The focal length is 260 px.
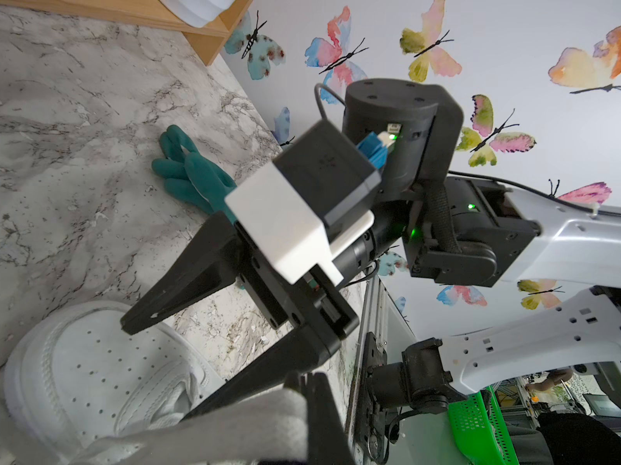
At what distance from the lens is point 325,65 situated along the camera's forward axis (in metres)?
0.548

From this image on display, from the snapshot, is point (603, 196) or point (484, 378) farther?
point (603, 196)

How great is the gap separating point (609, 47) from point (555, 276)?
0.471 m

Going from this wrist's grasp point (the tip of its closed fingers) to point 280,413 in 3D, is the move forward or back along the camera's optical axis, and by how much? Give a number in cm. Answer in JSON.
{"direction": "back", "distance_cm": 2.5}

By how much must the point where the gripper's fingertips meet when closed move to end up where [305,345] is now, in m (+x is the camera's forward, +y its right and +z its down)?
(0.032, 0.000, 0.000)

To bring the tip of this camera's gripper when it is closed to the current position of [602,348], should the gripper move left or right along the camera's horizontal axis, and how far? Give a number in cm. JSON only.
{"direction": "right", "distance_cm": 30.1}

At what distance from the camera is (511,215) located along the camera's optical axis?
21.0 cm

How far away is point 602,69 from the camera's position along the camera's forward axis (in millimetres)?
448

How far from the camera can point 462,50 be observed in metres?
0.485

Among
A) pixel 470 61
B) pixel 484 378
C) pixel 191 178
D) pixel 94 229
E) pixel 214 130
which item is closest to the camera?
pixel 94 229

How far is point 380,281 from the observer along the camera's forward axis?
0.740 metres

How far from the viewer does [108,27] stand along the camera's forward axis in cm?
32.5

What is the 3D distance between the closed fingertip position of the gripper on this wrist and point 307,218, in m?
0.057

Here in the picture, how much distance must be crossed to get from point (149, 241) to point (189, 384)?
14.8 centimetres

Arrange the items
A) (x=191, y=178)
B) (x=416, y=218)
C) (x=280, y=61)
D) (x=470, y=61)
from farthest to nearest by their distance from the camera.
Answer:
1. (x=280, y=61)
2. (x=470, y=61)
3. (x=191, y=178)
4. (x=416, y=218)

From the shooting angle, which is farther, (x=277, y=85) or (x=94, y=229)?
(x=277, y=85)

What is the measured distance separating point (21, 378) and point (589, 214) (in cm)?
39.5

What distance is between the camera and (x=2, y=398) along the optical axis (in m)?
0.144

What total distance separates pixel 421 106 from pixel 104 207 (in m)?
0.272

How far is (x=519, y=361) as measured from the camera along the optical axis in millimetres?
322

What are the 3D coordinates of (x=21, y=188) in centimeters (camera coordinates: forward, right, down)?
(19.5, -22.4, -3.2)

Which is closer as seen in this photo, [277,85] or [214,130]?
[214,130]

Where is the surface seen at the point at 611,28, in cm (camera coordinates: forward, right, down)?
(42.6, 46.7, -29.8)

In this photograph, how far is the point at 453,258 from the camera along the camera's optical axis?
18.3 cm

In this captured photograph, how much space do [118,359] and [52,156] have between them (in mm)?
184

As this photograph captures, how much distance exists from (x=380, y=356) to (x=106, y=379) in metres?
0.492

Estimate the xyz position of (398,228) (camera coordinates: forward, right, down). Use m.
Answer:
(0.203, 0.067, -0.003)
